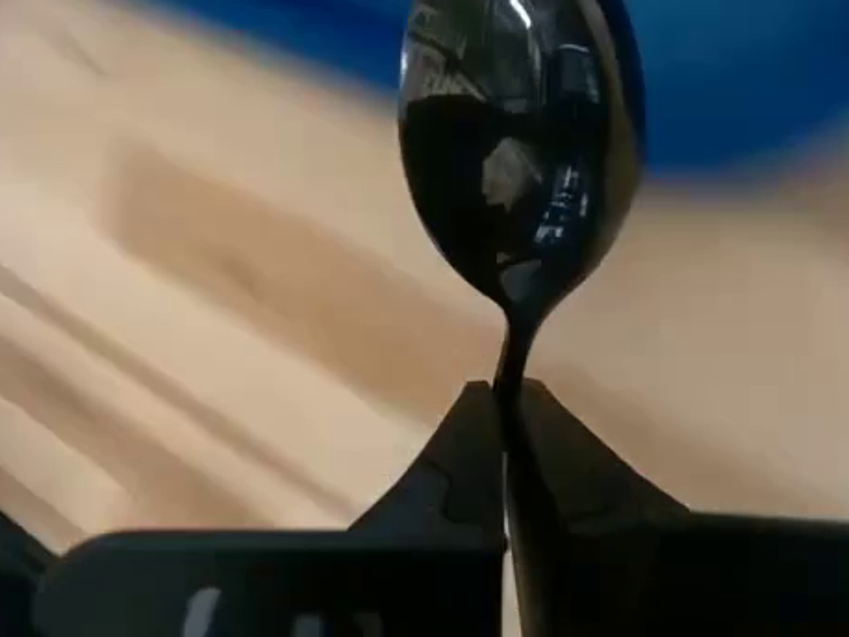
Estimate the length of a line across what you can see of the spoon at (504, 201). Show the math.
True size ~ 3.2 cm
Edges: (414, 201), (629, 201)
Apparent size = 629 - 414 = 215 px
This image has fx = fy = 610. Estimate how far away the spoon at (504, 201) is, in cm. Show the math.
Distance = focal length * true size / apparent size = 610 * 3.2 / 215 = 9.1 cm
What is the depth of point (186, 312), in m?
0.204
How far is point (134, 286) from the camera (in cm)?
21.0
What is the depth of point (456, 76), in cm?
8.7
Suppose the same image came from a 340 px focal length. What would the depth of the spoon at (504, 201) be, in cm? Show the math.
Distance = focal length * true size / apparent size = 340 * 3.2 / 215 = 5.1 cm
